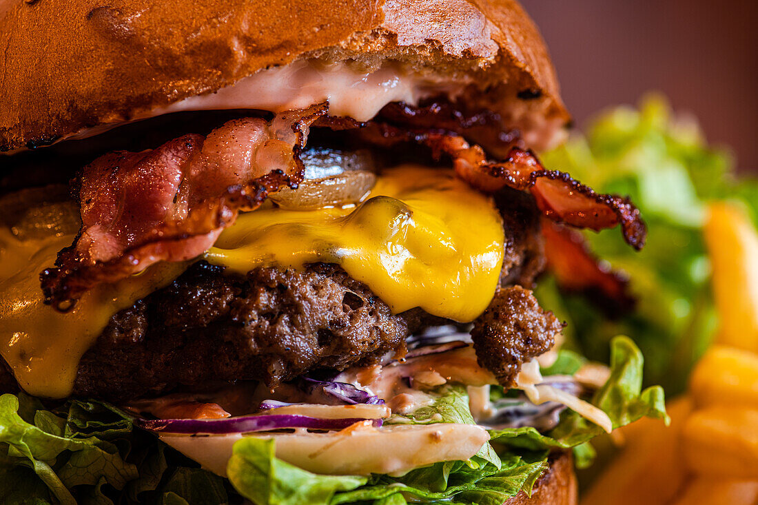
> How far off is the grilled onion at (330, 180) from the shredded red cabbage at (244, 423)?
4.6 cm
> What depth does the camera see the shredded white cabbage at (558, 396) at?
20.2 cm
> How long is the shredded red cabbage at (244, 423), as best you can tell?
4.0 cm
